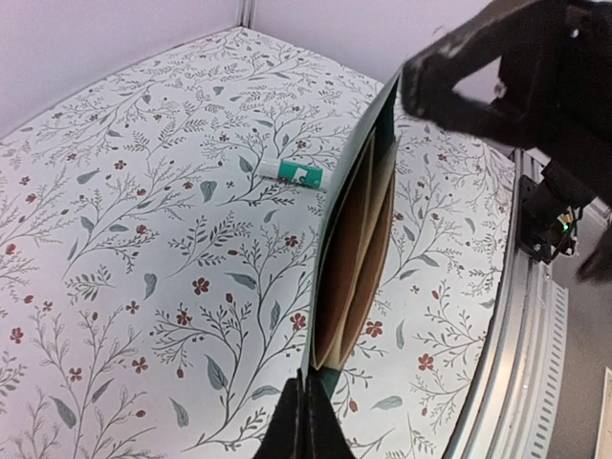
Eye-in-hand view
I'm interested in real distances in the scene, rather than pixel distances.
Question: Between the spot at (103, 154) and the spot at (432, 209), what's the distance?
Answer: approx 443 millimetres

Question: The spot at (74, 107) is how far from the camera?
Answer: The spot at (74, 107) sits about 417 millimetres away.

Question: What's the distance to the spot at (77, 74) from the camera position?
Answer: 442 millimetres or so.

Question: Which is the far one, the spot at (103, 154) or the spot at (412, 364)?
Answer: The spot at (103, 154) is deeper.

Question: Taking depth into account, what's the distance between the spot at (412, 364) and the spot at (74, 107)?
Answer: Approximately 592 millimetres.

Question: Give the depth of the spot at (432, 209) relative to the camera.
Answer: The depth is 413 millimetres.

